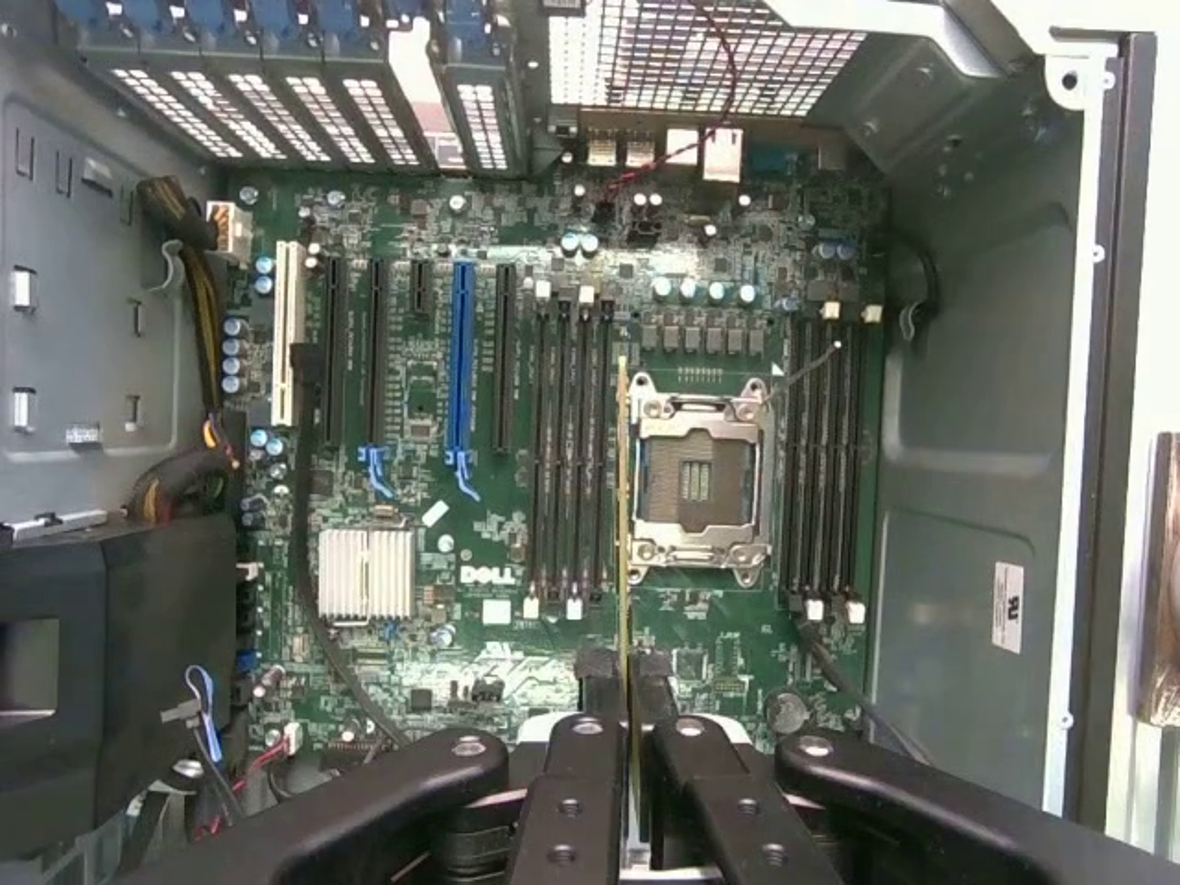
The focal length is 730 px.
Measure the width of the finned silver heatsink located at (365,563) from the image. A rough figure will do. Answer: 5cm
